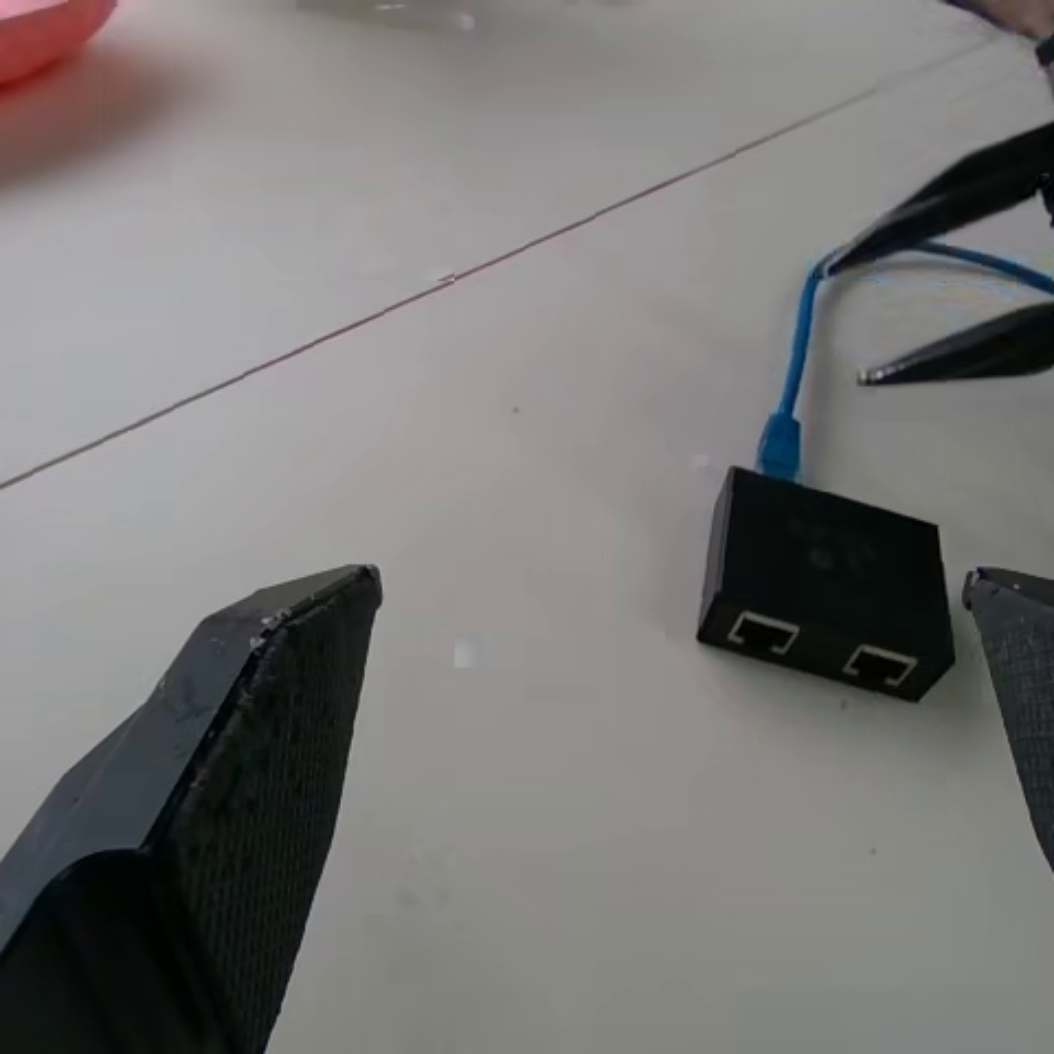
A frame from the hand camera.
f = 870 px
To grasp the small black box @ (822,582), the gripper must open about 5.7 cm.
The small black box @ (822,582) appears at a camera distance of 19.5 cm.
